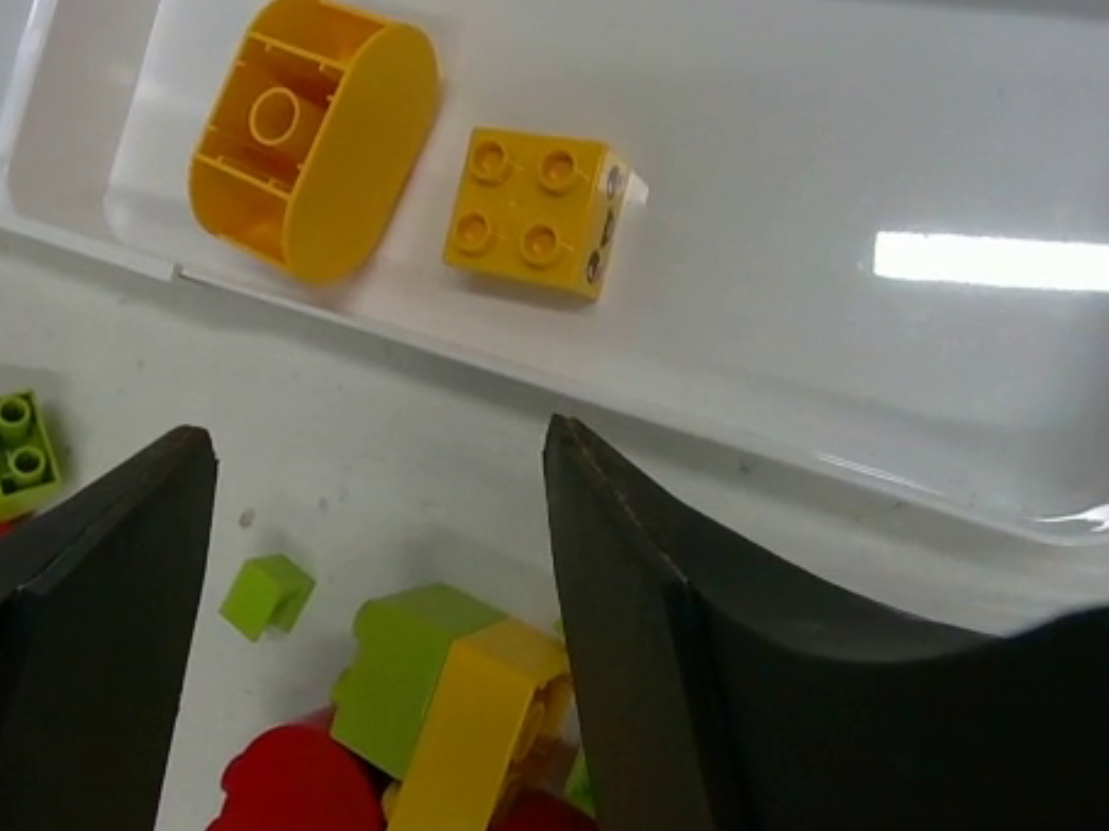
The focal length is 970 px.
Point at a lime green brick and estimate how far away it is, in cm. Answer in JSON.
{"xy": [403, 629], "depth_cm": 19.8}
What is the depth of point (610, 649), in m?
0.102
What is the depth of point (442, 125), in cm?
24.1
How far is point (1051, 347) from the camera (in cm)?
17.6
